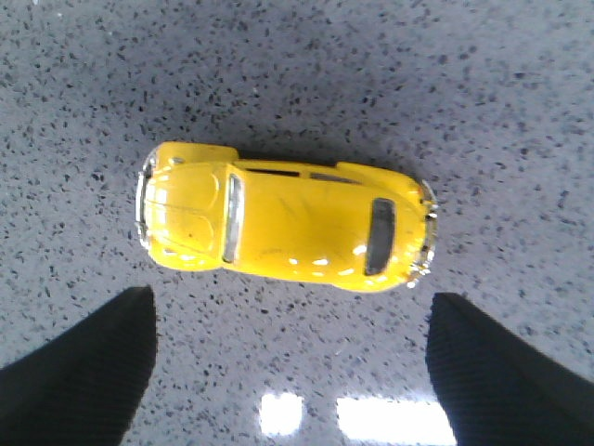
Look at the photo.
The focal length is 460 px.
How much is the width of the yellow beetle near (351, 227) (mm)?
40 millimetres.
